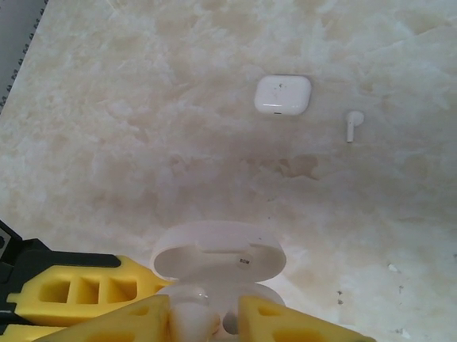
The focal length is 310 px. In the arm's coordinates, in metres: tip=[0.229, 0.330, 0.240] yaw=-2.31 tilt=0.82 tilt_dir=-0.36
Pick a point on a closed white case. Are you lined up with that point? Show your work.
Closed white case: at (282, 95)
Spot straight below the gripper: (205, 311)
Gap right in the image: about 0.010 m
Gap up in the image: about 0.207 m
Image right, in the arm's axes = (cos(yaw), sin(yaw)) = (cos(-2.31), sin(-2.31)) = (-0.674, -0.739)
Image up, in the arm's axes = (-sin(yaw), cos(yaw)) = (0.739, -0.674)
Move = gap right * image right + gap up * image up = 0.010 * (-0.674, -0.739) + 0.207 * (0.739, -0.674) = (0.146, -0.147) m
New position = tip + move = (0.229, 0.330) + (0.146, -0.147) = (0.375, 0.183) m
Length of the move = sqrt(0.146^2 + (-0.147)^2) = 0.207 m
Lined up (within 0.02 m)? 0.207 >= 0.02, so no
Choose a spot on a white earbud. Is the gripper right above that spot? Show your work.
White earbud: at (191, 324)
Spot straight below the gripper: (205, 311)
Gap right in the image: about 0.000 m
Gap up in the image: about -0.003 m
Image right, in the arm's axes = (cos(yaw), sin(yaw)) = (cos(-2.31), sin(-2.31)) = (-0.674, -0.739)
Image up, in the arm's axes = (-sin(yaw), cos(yaw)) = (0.739, -0.674)
Move = gap right * image right + gap up * image up = 0.000 * (-0.674, -0.739) + (-0.003) * (0.739, -0.674) = (-0.002, 0.002) m
New position = tip + move = (0.229, 0.330) + (-0.002, 0.002) = (0.227, 0.332) m
Length of the move = sqrt((-0.002)^2 + 0.002^2) = 0.003 m
Lined up (within 0.02 m)? 0.003 < 0.02, so yes
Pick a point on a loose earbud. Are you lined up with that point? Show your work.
Loose earbud: at (354, 123)
Spot straight below the gripper: (205, 311)
Gap right in the image: about 0.076 m
Gap up in the image: about 0.168 m
Image right, in the arm's axes = (cos(yaw), sin(yaw)) = (cos(-2.31), sin(-2.31)) = (-0.674, -0.739)
Image up, in the arm's axes = (-sin(yaw), cos(yaw)) = (0.739, -0.674)
Move = gap right * image right + gap up * image up = 0.076 * (-0.674, -0.739) + 0.168 * (0.739, -0.674) = (0.073, -0.169) m
New position = tip + move = (0.229, 0.330) + (0.073, -0.169) = (0.302, 0.161) m
Length of the move = sqrt(0.073^2 + (-0.169)^2) = 0.184 m
Lined up (within 0.02 m)? 0.184 >= 0.02, so no
